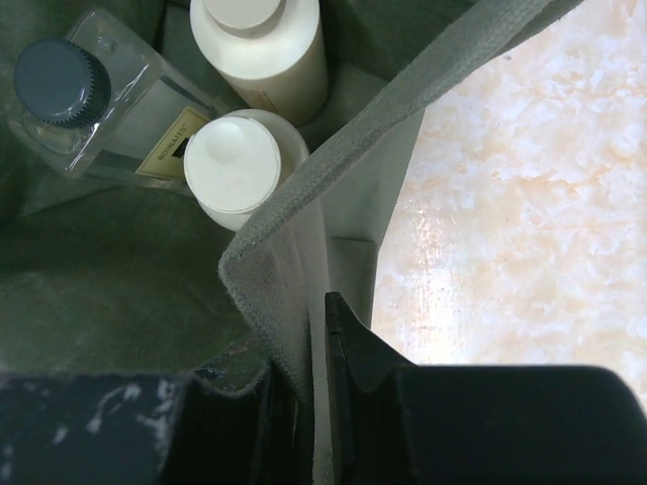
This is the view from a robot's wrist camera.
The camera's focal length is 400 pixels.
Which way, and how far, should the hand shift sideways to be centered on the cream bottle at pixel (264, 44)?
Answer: Left: 2.6 centimetres
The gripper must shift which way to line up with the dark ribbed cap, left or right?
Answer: Left
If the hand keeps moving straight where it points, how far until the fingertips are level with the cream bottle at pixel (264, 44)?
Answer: About 12.7 centimetres
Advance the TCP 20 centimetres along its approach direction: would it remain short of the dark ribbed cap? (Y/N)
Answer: N
